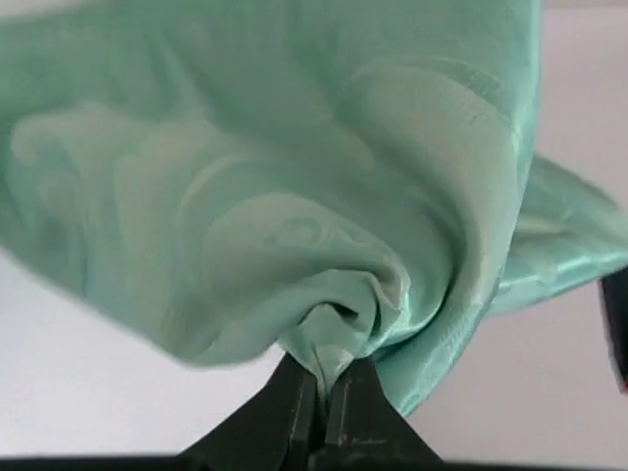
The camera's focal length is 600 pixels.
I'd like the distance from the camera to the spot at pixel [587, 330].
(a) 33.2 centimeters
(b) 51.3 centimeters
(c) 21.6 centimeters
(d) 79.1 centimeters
d
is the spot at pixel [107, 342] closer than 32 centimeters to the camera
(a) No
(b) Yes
a
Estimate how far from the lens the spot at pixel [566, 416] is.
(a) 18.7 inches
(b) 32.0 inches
b
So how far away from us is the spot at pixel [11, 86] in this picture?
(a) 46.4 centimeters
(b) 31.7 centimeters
b
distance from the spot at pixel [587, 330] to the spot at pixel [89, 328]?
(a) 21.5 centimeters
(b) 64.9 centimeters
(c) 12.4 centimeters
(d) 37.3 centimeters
b
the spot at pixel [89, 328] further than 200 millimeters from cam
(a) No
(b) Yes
b
